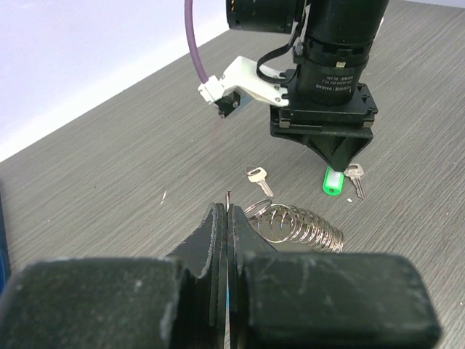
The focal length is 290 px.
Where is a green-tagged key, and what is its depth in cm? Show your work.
Location: (333, 183)
Opposite edges: (324, 179), (342, 184)
Span in the image = sqrt((342 - 324)**2 + (184 - 179)**2) = 19 px
Actual span ~ 2.2 cm
Distance from the camera = focal length * actual span / span in the image = 290 * 2.2 / 19 = 33.6 cm
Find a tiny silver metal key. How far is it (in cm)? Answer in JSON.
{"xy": [354, 171], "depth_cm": 35.3}
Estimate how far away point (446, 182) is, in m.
0.32
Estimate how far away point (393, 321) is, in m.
0.03
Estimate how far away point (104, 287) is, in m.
0.03
